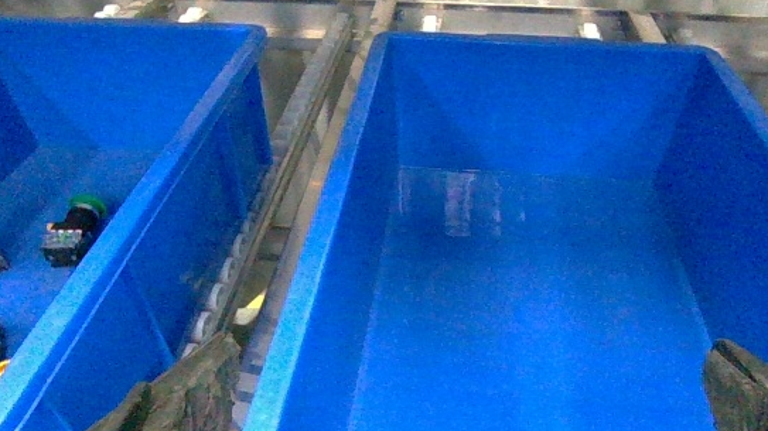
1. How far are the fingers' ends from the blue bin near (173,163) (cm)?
39.1 cm
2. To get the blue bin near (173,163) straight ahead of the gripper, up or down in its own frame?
down
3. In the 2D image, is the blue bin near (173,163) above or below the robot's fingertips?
above
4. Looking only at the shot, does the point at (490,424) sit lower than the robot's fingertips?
yes
